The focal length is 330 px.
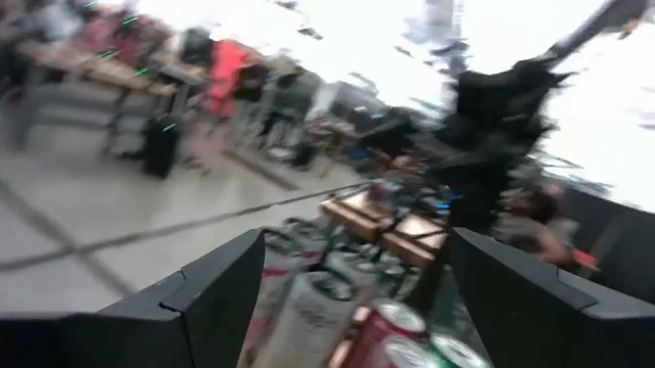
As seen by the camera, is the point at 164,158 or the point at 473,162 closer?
the point at 473,162

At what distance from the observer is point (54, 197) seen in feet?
7.651

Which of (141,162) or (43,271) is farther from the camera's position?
(141,162)

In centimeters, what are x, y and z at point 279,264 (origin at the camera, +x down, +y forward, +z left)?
(7.3, 31.1, 4.7)

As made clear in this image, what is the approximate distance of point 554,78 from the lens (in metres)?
0.339

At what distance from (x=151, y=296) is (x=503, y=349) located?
8.0 centimetres

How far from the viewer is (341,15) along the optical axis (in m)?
4.978

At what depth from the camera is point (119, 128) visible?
3.499 m

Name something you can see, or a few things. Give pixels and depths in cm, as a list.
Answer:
- shelf (356,218): 187.2 cm

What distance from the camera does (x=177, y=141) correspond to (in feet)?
10.778

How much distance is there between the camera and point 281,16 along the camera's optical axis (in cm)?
495.2

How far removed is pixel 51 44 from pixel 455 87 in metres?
3.700

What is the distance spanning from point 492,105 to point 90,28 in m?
3.984

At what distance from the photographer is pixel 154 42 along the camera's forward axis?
3.657 meters

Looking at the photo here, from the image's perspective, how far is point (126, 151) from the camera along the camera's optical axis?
3.581 m

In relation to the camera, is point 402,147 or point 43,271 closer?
point 402,147

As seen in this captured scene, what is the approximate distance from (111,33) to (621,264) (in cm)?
547.1

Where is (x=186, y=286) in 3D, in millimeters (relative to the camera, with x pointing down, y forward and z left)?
(20, 67, 29)
